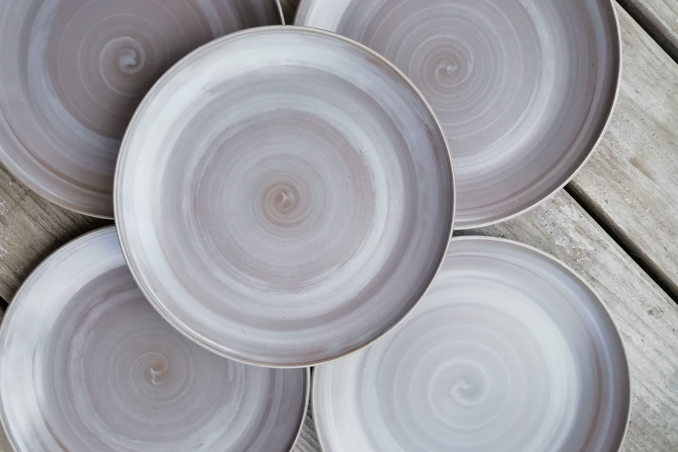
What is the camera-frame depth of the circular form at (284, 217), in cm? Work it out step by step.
Edges: (284, 26), (284, 368)
Actual size parallel to the image plane ≈ 27.7 cm
Apparent size = 368 - 26 = 342 px
Focal length ≈ 580 px
Depth = focal length × actual size / apparent size = 580 × 27.7 / 342 = 47.0 cm
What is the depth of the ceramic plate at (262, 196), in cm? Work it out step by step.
Edges: (113, 196), (454, 196)
Actual size parallel to the image plane ≈ 27.7 cm
Apparent size = 454 - 113 = 341 px
Depth = focal length × actual size / apparent size = 580 × 27.7 / 341 = 47.1 cm
